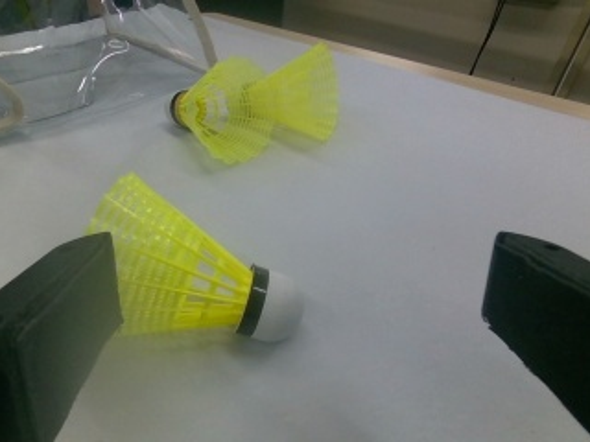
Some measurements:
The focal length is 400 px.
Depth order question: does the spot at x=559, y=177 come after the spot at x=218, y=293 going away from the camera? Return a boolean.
True
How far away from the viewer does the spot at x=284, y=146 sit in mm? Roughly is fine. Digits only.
281
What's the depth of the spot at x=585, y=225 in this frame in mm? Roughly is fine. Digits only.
233
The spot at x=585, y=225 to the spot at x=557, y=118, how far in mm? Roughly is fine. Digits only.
148
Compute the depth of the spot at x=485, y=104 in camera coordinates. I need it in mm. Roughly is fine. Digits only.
357
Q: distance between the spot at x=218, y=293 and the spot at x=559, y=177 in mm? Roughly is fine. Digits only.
239
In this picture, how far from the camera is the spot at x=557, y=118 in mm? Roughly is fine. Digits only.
341
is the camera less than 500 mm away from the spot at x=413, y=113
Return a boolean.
True
